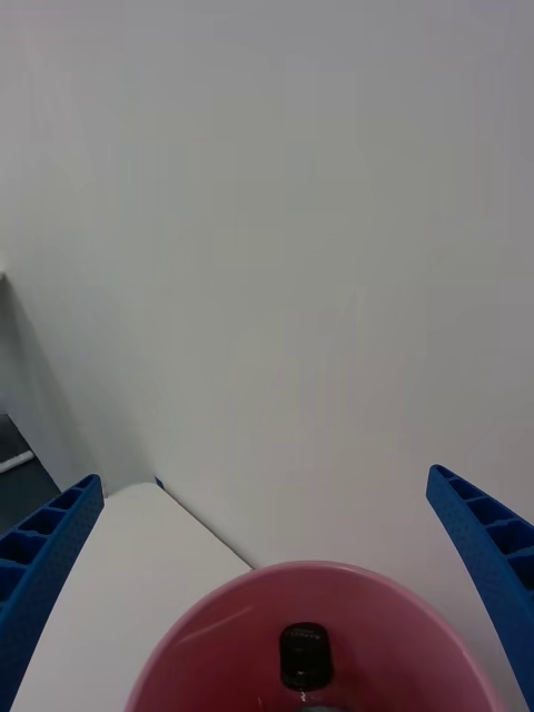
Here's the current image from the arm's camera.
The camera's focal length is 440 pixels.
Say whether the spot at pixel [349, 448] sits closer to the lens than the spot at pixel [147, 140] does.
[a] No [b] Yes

[b]

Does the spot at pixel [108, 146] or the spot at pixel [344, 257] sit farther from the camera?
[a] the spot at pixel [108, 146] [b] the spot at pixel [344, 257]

[a]

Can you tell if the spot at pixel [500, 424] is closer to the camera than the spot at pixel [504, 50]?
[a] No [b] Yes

[a]

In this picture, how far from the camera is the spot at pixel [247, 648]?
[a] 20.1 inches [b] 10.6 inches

[b]

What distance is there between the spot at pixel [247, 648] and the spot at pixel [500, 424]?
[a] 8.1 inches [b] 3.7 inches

[a]

